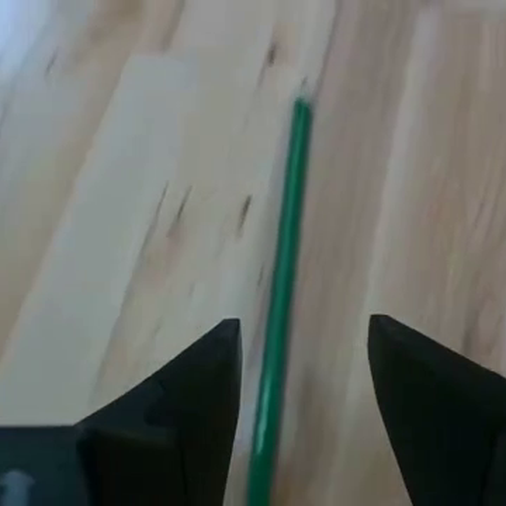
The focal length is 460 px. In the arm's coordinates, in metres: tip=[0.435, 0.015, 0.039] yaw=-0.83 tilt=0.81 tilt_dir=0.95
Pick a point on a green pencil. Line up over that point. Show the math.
Green pencil: at (270, 401)
Spot straight below the gripper: (321, 372)
Gap right in the picture: about -0.017 m
Gap up in the picture: about -0.009 m
Picture right, in the arm's axes = (cos(yaw), sin(yaw)) = (cos(-0.83), sin(-0.83)) = (0.675, -0.738)
Picture up, in the arm's axes = (-sin(yaw), cos(yaw)) = (0.738, 0.675)
Move = gap right * picture right + gap up * picture up = -0.017 * (0.675, -0.738) + (-0.009) * (0.738, 0.675) = (-0.018, 0.006) m
New position = tip + move = (0.435, 0.015) + (-0.018, 0.006) = (0.417, 0.021) m
Distance to move = sqrt((-0.018)^2 + 0.006^2) = 0.019 m
Lined up before the move (within 0.02 m)? 0.019 < 0.02, so yes
